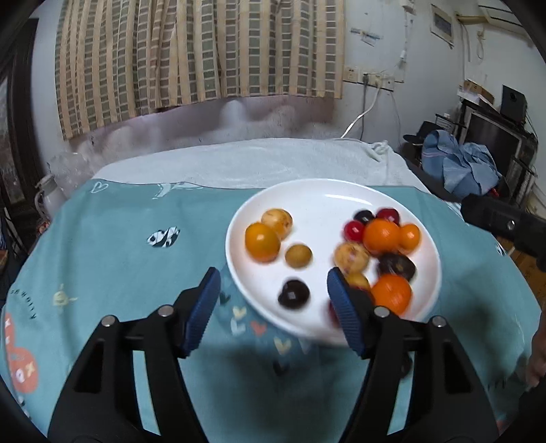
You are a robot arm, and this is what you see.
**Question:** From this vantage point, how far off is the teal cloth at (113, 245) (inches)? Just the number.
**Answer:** 9.4

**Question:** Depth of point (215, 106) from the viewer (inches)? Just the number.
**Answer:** 33.7

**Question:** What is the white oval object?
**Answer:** It is a large, shallow bowl or tray.

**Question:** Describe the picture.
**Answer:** A black gripper reaches over a table with a teal cloth, where a white oval bowl holds assorted round fruit, with a striped curtain and some equipment in the background.

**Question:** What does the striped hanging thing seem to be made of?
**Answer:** Woven fabric

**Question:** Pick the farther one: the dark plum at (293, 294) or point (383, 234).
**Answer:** point (383, 234)

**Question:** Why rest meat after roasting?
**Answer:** Resting lets the juices settle, so less is lost when the meat is cut.

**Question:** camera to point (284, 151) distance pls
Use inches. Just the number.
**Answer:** 19.2

